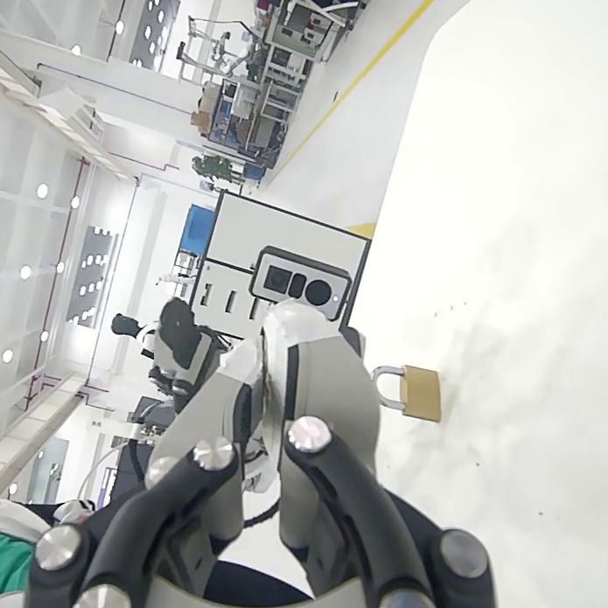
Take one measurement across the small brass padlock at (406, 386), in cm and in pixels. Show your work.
True span ≈ 4.2 cm
Edges: (406, 366), (406, 415)
Span in the image = 415 - 366 = 49 px
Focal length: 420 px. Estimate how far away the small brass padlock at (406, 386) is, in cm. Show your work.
Depth = focal length × true span / span in the image = 420 × 4.2 / 49 = 36.0 cm
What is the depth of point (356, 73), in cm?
365.7
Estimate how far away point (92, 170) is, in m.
6.46
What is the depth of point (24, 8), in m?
4.09
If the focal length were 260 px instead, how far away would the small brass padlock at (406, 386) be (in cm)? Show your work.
Depth = focal length × true span / span in the image = 260 × 4.2 / 49 = 22.3 cm
